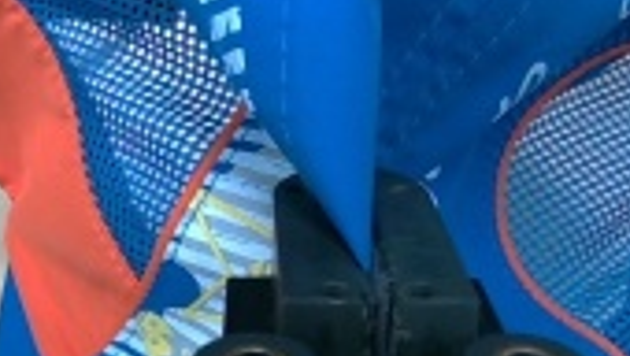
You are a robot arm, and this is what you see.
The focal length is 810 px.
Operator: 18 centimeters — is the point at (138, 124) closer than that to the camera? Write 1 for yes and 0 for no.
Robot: 1
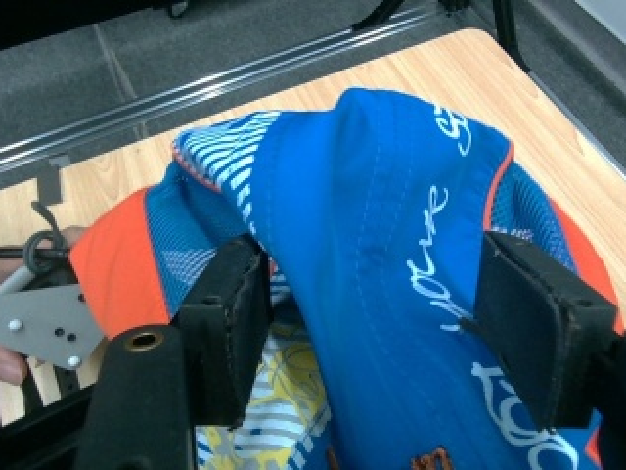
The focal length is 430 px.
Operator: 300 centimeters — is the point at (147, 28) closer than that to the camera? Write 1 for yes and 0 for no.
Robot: 1
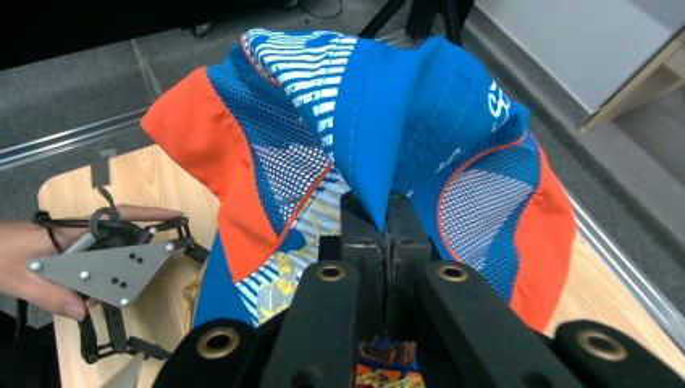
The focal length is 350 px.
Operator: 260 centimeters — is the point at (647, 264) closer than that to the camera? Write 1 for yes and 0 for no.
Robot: 1
